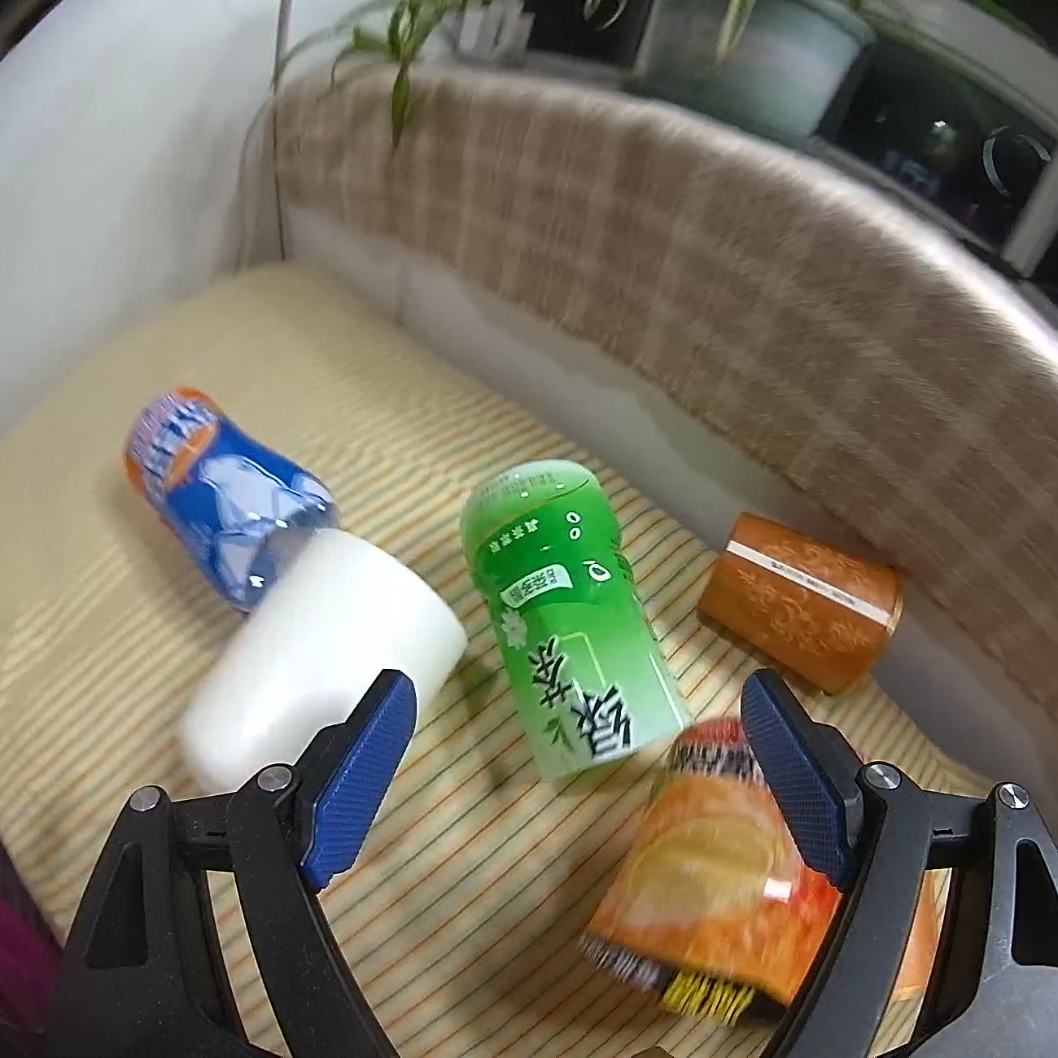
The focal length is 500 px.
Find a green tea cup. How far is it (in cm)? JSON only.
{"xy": [568, 627], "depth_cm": 16.5}
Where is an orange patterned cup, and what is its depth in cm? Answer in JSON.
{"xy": [804, 602], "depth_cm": 19.9}
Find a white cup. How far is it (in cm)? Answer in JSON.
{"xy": [319, 660], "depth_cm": 12.8}
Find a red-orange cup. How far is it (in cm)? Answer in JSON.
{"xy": [711, 872], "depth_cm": 11.5}
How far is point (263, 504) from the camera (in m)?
0.158
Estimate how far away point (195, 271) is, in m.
0.340
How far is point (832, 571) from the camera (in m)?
0.203
